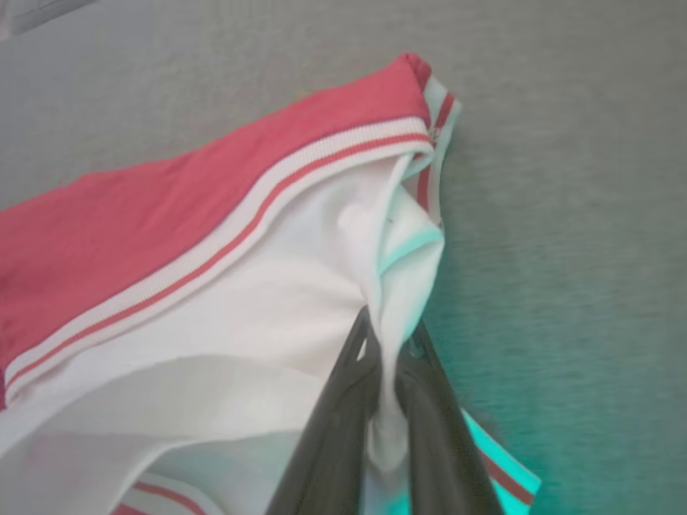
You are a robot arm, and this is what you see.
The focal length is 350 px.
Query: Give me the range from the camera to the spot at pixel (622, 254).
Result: ~11.4 cm
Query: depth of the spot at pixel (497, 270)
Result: ~12.4 cm
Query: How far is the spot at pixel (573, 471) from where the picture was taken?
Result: ~9.4 cm
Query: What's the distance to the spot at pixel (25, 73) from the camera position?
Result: ~27.3 cm
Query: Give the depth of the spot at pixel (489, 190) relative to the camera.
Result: ~13.7 cm
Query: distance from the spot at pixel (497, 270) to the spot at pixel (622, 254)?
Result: ~4.5 cm
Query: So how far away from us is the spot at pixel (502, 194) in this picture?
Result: ~13.5 cm
